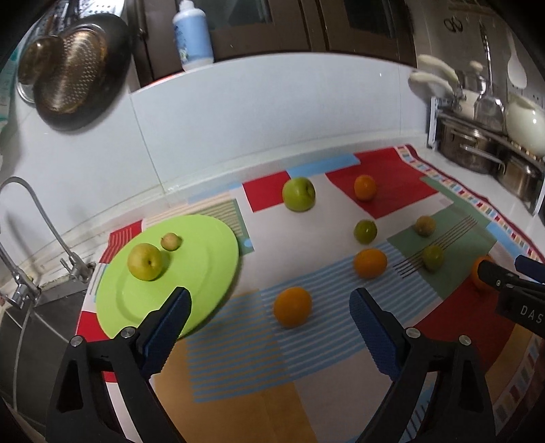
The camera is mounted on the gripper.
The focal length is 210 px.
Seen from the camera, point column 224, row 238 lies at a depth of 26.4 centimetres.
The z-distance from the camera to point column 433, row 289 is 16.7 centimetres.
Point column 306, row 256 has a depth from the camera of 24.0 centimetres.
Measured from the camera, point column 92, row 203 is 31.6 centimetres away.
